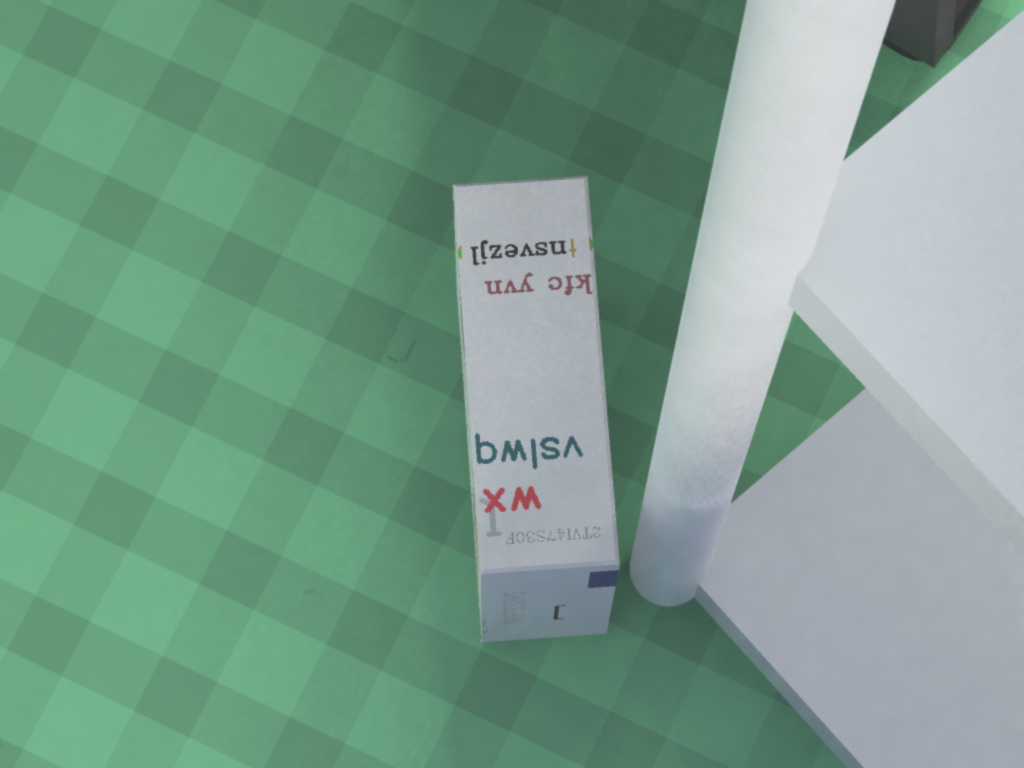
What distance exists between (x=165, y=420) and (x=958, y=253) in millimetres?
282

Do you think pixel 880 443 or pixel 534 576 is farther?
pixel 880 443

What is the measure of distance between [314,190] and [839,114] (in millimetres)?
336

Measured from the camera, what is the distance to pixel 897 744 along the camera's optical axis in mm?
662

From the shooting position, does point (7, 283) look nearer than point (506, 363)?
No

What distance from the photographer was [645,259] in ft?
2.319

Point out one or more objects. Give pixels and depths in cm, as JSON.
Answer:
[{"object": "box", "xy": [535, 408], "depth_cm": 61.9}]

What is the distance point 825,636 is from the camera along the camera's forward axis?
0.668m

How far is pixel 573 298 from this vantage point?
24.64 inches

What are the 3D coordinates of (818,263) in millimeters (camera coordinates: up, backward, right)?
(18, -455, 46)

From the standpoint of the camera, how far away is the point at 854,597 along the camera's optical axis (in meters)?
0.670

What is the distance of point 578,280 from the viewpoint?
62.7 cm

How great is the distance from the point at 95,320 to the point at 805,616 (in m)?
0.177

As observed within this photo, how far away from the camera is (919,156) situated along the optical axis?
46.0 centimetres

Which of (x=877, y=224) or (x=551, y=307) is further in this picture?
(x=551, y=307)

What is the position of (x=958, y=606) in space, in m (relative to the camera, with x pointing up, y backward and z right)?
(-0.049, -0.670, 0.099)

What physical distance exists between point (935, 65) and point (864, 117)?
21 millimetres

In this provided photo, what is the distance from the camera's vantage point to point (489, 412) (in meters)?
0.619
